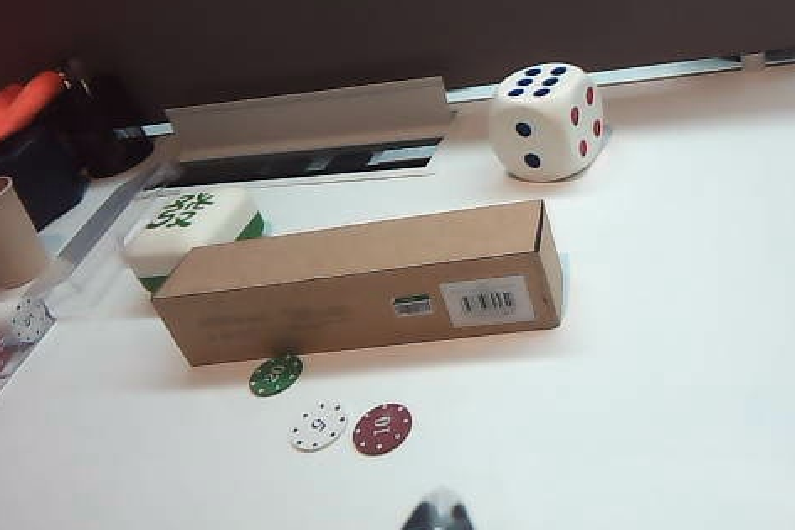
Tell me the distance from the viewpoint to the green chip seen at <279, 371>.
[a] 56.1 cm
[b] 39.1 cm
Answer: a
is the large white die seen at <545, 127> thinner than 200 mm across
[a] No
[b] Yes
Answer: b
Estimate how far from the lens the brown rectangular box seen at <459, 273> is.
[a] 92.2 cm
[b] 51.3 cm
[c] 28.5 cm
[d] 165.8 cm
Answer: b
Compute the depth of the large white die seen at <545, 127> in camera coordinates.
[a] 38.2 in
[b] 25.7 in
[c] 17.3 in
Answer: b
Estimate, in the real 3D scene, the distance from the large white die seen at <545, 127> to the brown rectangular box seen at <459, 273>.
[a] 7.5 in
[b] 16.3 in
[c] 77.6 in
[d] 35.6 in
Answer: a
